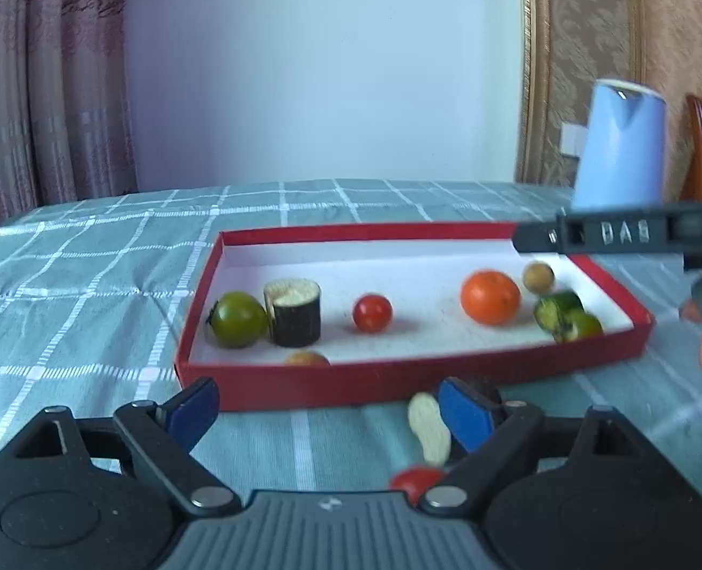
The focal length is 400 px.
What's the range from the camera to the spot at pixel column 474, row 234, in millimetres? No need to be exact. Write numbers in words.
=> Three hundred eighty-seven millimetres
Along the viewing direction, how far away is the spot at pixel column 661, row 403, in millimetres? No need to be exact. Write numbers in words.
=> One hundred ninety-nine millimetres
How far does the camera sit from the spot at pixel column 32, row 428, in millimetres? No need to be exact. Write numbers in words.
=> Sixty-eight millimetres
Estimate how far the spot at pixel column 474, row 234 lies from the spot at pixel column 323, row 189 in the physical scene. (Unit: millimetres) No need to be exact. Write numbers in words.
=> Three hundred eight millimetres
